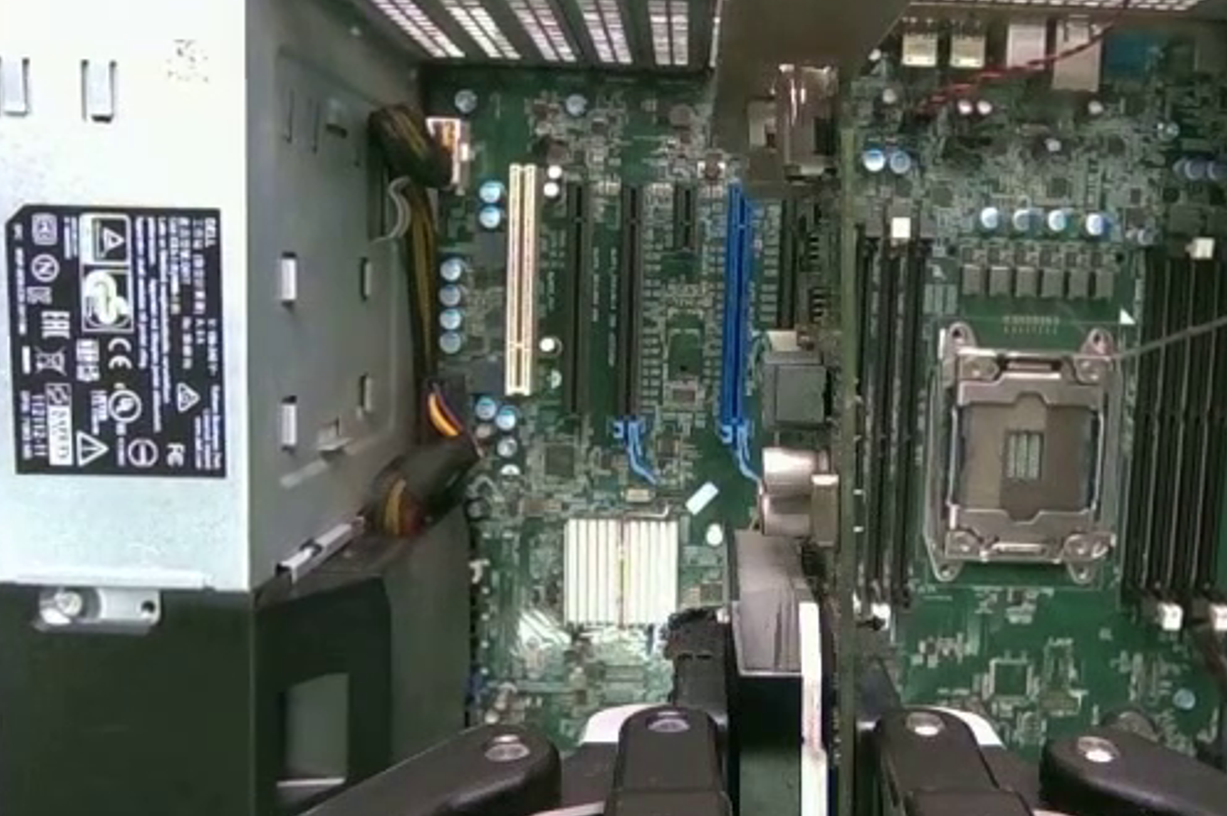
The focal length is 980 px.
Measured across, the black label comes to 1.9 inches.
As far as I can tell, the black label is 9.0 inches from the camera.
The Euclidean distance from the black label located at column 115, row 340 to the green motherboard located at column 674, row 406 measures 7.8 inches.
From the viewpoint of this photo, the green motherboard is 14.9 inches away.
